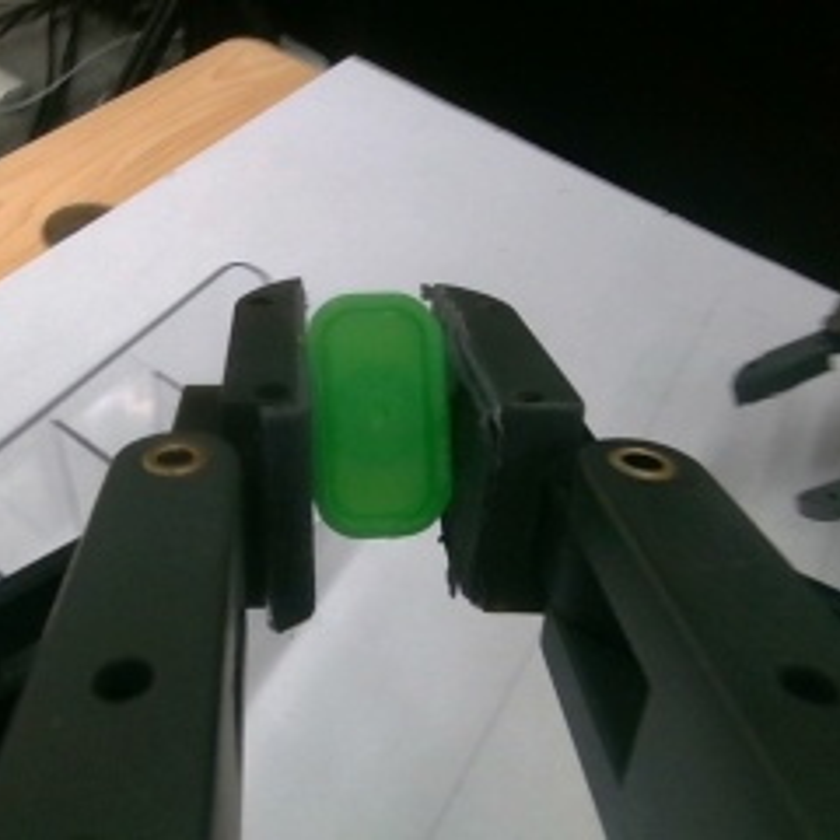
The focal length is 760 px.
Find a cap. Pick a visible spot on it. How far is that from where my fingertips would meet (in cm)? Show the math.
Where the fingertips would meet: at (348, 387), depth ≈ 10.8 cm
Cap: at (379, 411), depth ≈ 9.9 cm
Forward = object depth - fingertip depth = 9.9 - 10.8 = -0.9 cm
Right of the fingertips ≈ 0.4 cm
Down from the fingertips ≈ 0.3 cm
Total distance = sqrt(forward^2 + right^2 + down^2) = sqrt((-0.9)^2 + 0.4^2 + 0.3^2) = 1.0 cm
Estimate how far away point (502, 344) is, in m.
0.099
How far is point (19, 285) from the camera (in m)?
0.375
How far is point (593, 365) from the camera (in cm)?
39.6
